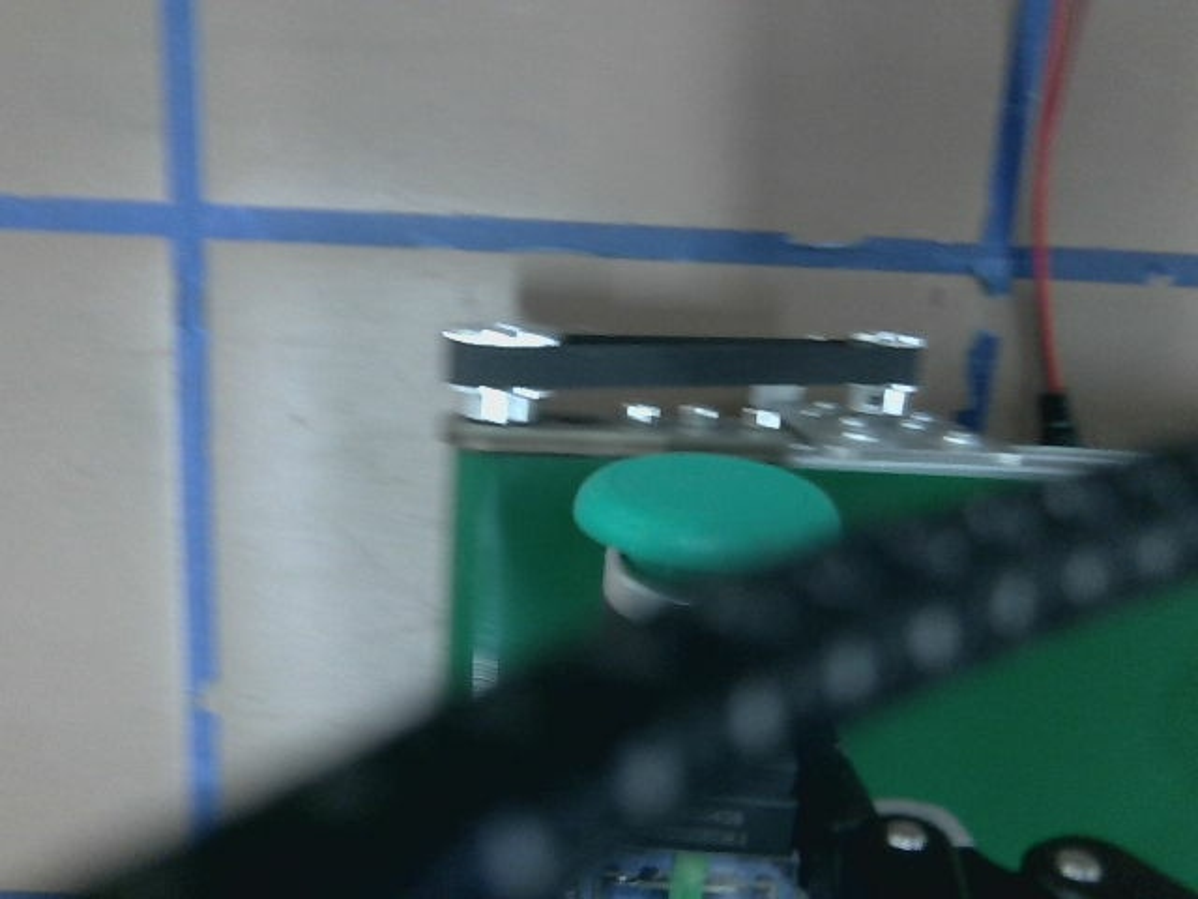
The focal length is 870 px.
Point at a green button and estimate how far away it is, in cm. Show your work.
Location: (684, 514)
Edge pixels: (575, 515), (837, 515)
Apparent size = 837 - 575 = 262 px
True size ≈ 4.2 cm
Depth = focal length × true size / apparent size = 870 × 4.2 / 262 = 13.9 cm
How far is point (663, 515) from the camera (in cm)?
13.5
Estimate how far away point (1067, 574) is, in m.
0.135
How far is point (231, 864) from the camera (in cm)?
10.6
